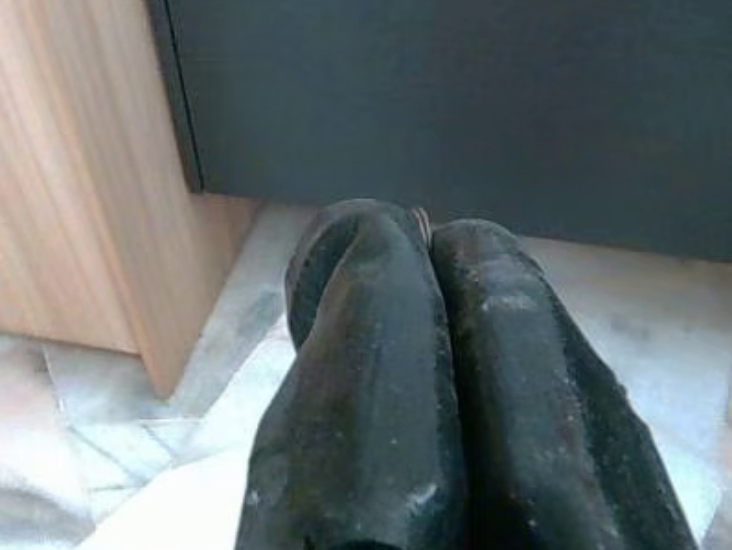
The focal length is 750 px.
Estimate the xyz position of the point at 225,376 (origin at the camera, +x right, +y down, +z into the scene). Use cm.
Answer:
(-18.2, 12.8, 96.6)

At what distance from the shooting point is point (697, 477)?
0.868 meters

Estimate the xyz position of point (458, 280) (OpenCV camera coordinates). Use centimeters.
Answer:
(0.9, 0.0, 7.5)

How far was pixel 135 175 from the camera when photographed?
2.494ft

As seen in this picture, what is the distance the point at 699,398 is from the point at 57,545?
77.6cm

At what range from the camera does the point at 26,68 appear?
0.605 meters

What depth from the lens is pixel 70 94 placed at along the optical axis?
63.1 centimetres

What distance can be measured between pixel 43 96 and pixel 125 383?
0.448 metres

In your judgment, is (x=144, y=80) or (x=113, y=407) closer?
(x=144, y=80)

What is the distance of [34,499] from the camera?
2.818 ft

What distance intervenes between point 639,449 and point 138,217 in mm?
773

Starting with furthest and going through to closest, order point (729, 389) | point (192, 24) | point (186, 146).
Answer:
point (729, 389) > point (186, 146) > point (192, 24)

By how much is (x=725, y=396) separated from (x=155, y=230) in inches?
28.69

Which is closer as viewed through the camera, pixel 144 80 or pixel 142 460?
pixel 144 80

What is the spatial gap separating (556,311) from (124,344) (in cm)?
86.0

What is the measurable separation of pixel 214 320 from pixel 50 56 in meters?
0.497

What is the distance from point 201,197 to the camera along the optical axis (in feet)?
3.039

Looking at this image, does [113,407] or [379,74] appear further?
[113,407]

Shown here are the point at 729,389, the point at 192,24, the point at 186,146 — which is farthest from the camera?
the point at 729,389

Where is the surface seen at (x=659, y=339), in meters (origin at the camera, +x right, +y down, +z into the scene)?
(0.397, 0.086, 1.001)

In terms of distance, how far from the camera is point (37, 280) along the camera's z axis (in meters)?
0.818

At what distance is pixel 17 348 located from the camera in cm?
99.5

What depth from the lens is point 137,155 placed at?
756mm
